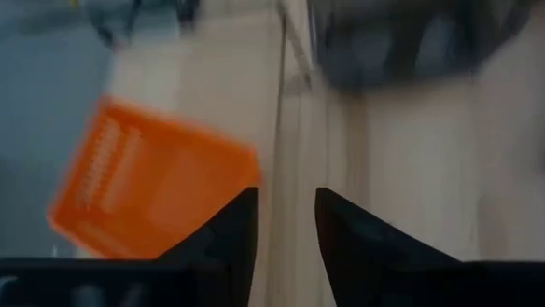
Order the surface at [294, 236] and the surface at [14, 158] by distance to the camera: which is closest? The surface at [294, 236].
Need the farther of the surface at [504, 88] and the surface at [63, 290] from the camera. The surface at [504, 88].
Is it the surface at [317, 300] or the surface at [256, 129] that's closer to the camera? The surface at [317, 300].
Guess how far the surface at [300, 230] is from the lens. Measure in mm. Approx. 375 mm.
